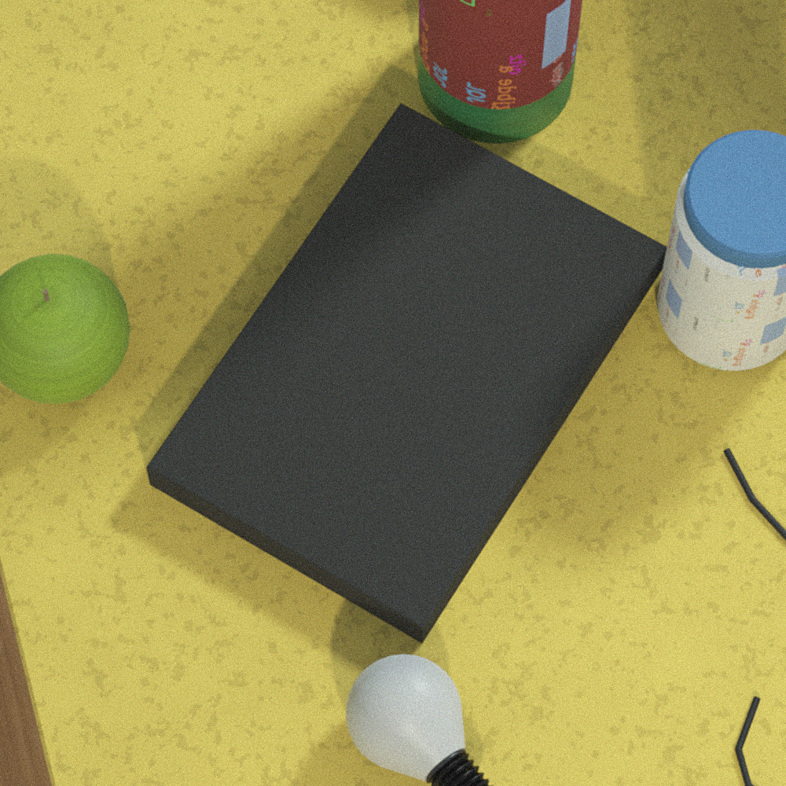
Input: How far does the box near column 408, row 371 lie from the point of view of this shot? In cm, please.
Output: I'd estimate 158 cm.
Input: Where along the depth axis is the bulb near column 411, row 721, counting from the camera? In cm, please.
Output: It's roughly 147 cm from the lens.
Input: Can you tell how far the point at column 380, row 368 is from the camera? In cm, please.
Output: The camera is 158 cm from the point at column 380, row 368.
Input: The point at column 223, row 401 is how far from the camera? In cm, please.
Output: The point at column 223, row 401 sits about 157 cm away.
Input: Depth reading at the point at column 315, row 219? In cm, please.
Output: Roughly 164 cm from the viewpoint.
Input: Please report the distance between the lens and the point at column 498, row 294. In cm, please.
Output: It's roughly 160 cm from the lens.
